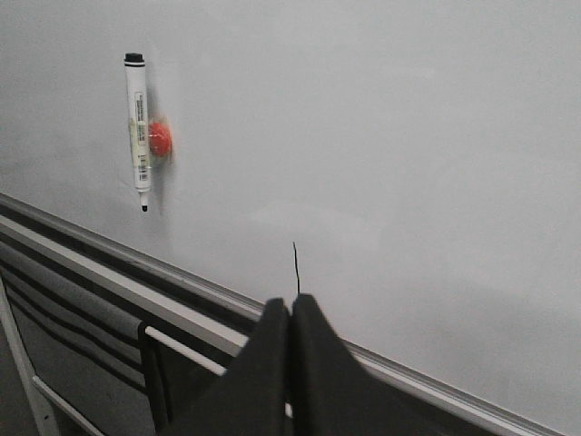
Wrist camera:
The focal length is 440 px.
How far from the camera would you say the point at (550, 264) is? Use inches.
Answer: 9.5in
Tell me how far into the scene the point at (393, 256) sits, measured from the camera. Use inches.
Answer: 11.6in
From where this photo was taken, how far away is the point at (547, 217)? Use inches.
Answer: 9.2in
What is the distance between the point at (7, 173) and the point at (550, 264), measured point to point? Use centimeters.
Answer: 66.8cm
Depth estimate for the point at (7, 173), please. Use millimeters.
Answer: 628mm
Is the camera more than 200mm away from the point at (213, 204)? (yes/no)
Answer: yes
